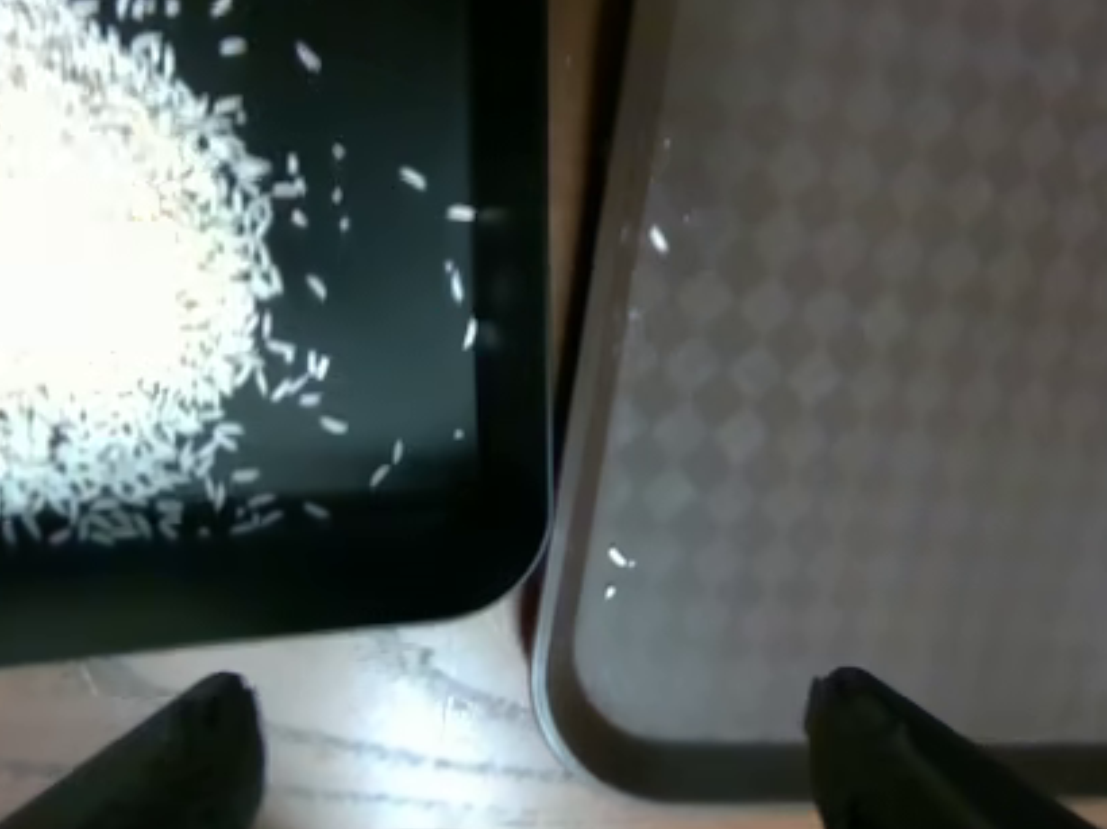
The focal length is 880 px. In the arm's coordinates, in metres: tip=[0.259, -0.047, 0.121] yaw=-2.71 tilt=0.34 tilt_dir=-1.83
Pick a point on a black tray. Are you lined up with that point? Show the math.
Black tray: pixel (336, 598)
Going straight down, the gripper lands at: (410, 439)
Error right in the picture ≈ -0.020 m
Error up in the picture ≈ -0.031 m
Picture right, in the arm's axes = (cos(yaw), sin(yaw)) = (cos(-2.71), sin(-2.71)) = (-0.908, -0.418)
Picture up, in the arm's axes = (-sin(yaw), cos(yaw)) = (0.418, -0.908)
Move = error right × picture right + error up × picture up = -0.020 × (-0.908, -0.418) + (-0.031) × (0.418, -0.908) = (0.005, 0.037) m
Goal = tip + move = (0.259, -0.047) + (0.005, 0.037) = (0.264, -0.010) m
Distance to move = √(0.005² + 0.037²) = 0.037 m
Lined up (within 0.02 m)? 0.037 ≥ 0.02, so no
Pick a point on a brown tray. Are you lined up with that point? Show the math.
Brown tray: pixel (981, 325)
Going straight down, the gripper lands at: (410, 439)
Error right in the picture ≈ 0.161 m
Error up in the picture ≈ 0.026 m
Picture right, in the arm's axes = (cos(yaw), sin(yaw)) = (cos(-2.71), sin(-2.71)) = (-0.908, -0.418)
Picture up, in the arm's axes = (-sin(yaw), cos(yaw)) = (0.418, -0.908)
Move = error right × picture right + error up × picture up = 0.161 × (-0.908, -0.418) + 0.026 × (0.418, -0.908) = (-0.135, -0.091) m
Goal = tip + move = (0.259, -0.047) + (-0.135, -0.091) = (0.124, -0.138) m
Distance to move = √((-0.135)² + (-0.091)²) = 0.163 m
Lined up (within 0.02 m)? 0.163 ≥ 0.02, so no
